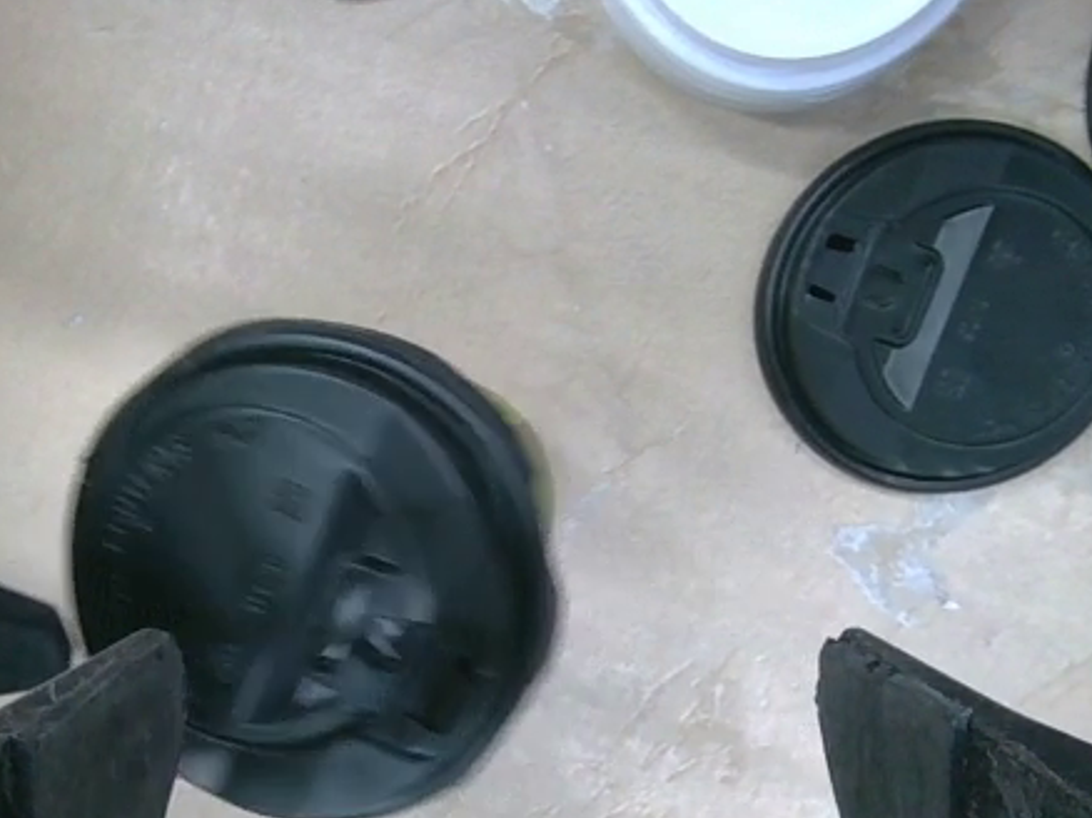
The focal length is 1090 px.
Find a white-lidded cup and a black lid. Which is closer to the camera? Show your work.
White-lidded cup: at (766, 13), depth ≈ 22.2 cm
Black lid: at (951, 273), depth ≈ 25.4 cm
Compare the depths: 22.2 < 25.4
Answer: white-lidded cup
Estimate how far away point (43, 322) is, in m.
0.303
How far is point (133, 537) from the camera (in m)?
0.176
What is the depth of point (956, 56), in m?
0.256
